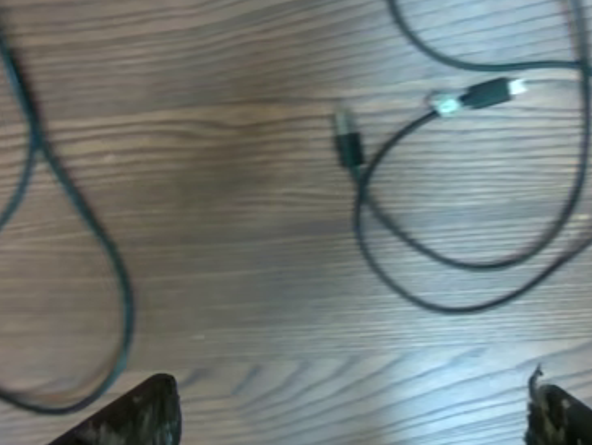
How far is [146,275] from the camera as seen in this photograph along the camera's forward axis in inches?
13.06

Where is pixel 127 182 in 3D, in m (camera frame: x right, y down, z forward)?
(-0.095, -0.023, 0.316)

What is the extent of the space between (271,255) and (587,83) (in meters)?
0.20

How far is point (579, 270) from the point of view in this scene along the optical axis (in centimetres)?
29.4

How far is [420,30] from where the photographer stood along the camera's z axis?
270 millimetres

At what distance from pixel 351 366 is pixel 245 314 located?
0.07 m

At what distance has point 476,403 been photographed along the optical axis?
12.95 inches

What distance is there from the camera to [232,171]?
306mm

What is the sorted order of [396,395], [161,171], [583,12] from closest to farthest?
[583,12] < [161,171] < [396,395]

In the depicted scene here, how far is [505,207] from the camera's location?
0.952 feet

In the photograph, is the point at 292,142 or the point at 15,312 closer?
the point at 292,142

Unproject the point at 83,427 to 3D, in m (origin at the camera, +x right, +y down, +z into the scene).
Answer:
(-0.028, 0.028, 0.075)

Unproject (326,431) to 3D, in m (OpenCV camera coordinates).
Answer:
(0.021, 0.138, 0.349)

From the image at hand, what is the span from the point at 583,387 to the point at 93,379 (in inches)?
12.43

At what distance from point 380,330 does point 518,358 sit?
3.50 inches

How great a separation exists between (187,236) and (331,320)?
0.10 metres

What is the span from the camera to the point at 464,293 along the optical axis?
308 mm

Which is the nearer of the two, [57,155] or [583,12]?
[583,12]

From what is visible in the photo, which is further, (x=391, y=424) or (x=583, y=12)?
(x=391, y=424)

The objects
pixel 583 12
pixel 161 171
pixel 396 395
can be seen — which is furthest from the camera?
pixel 396 395

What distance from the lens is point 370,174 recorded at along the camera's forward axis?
295 millimetres

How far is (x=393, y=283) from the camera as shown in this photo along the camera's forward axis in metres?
0.31

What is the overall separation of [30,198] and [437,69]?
0.24m
